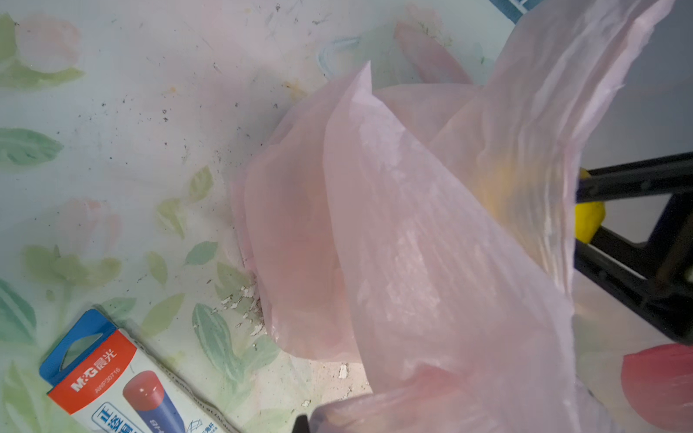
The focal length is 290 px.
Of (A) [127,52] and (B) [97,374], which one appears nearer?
(B) [97,374]

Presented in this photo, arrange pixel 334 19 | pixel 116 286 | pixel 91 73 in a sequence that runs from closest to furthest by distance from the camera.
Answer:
1. pixel 116 286
2. pixel 91 73
3. pixel 334 19

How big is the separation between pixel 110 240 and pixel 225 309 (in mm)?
95

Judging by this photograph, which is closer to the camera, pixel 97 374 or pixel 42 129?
pixel 97 374

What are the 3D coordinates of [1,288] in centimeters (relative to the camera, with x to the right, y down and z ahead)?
(-21.8, 4.1, 15.4)

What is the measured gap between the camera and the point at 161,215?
21.3 centimetres

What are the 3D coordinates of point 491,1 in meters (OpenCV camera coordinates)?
(0.221, -0.311, 0.547)

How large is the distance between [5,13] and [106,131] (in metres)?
0.100

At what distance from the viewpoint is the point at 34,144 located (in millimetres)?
186

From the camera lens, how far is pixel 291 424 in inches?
8.50

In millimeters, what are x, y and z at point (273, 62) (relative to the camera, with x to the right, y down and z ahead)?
(-75, -141, 305)

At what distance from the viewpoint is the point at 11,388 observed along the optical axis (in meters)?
0.142

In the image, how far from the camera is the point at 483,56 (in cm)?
49.7

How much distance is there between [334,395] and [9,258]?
0.254 metres

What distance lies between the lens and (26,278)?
0.162 meters

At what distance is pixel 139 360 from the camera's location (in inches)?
6.55

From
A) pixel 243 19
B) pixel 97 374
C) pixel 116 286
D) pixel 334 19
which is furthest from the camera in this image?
pixel 334 19

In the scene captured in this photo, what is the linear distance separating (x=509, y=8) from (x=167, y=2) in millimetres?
548

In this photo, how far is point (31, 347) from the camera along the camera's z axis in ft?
0.501

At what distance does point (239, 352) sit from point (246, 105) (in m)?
0.206

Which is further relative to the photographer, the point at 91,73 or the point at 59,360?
the point at 91,73

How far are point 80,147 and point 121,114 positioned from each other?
39 mm

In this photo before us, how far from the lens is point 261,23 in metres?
0.311
